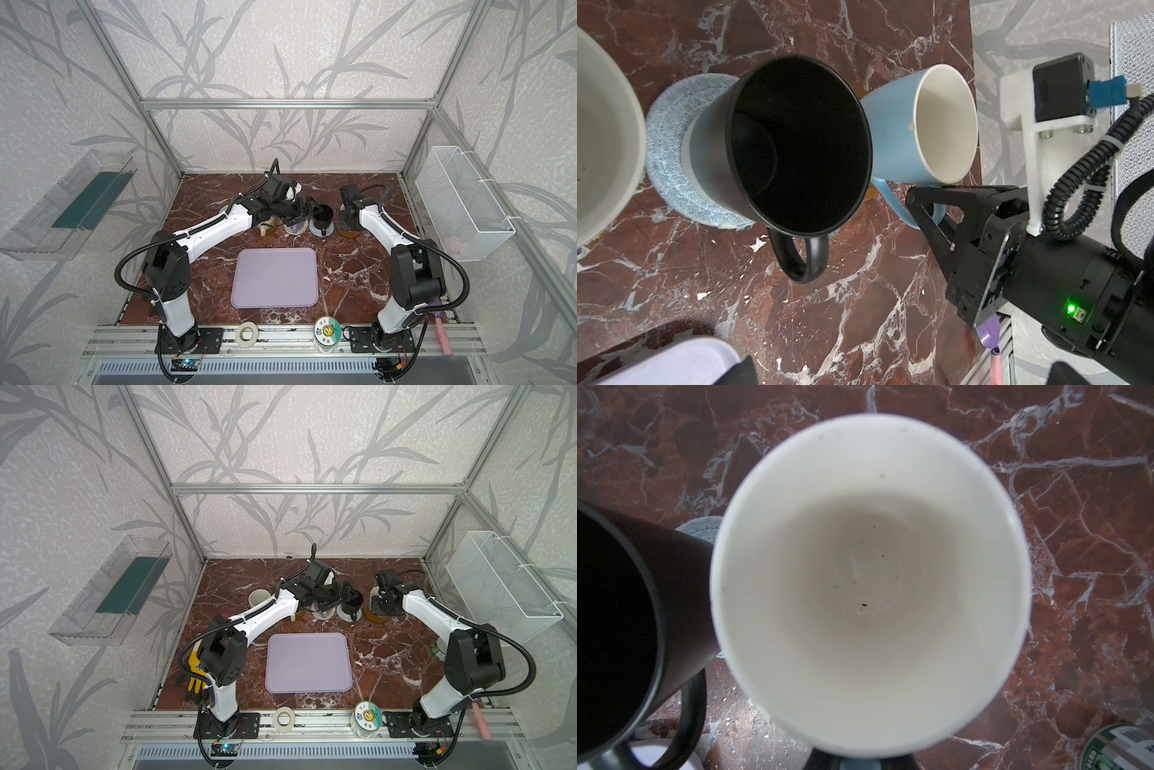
> left/right distance from the fingertips to the black mug near (793, 150)
(1) 8.1 cm right
(2) 8.1 cm left
2
> What's the approach distance from the fingertips to the black mug near (793, 150)?
(1) 23.9 cm
(2) 17.0 cm
2
> State the lateral offset of the grey-blue coaster near (667, 150) with respect to the gripper tips.
(1) 15.0 cm left
(2) 15.0 cm right
1
> Give the up/down error between the gripper's forward axis and the black mug near (793, 150), measured in the wrist camera view.
1.1 cm up
